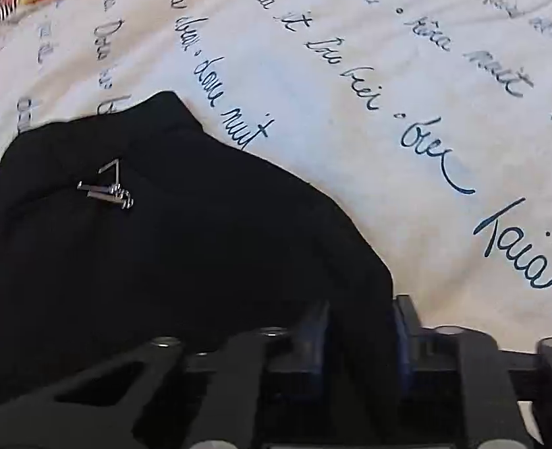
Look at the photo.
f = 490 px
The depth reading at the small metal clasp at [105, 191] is 0.19m.
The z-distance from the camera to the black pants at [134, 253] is 0.17m.
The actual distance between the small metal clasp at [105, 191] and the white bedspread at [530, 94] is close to 0.20m.
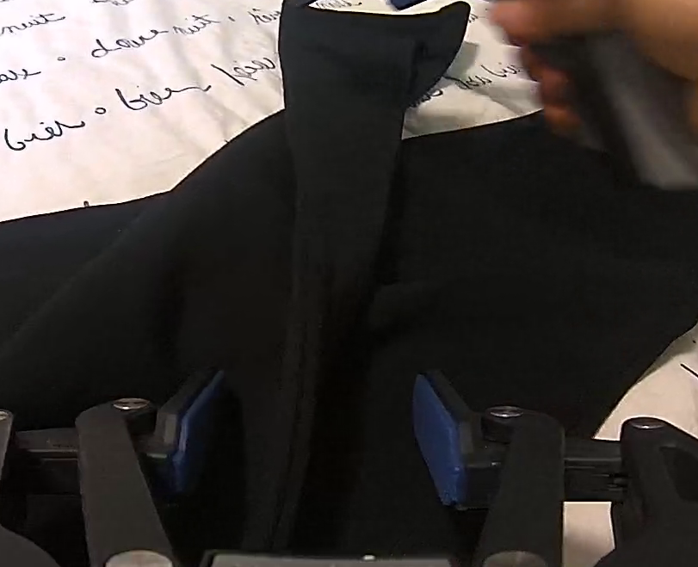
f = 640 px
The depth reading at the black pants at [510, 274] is 0.19m.
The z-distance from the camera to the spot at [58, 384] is 0.13m.
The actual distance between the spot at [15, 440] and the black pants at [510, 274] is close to 0.15m.
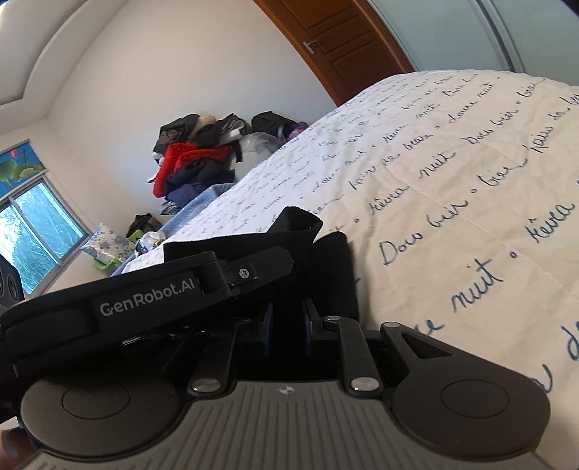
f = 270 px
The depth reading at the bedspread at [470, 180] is 0.17m.
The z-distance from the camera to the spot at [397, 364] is 0.07m.
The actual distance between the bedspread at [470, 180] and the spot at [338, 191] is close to 0.16m.
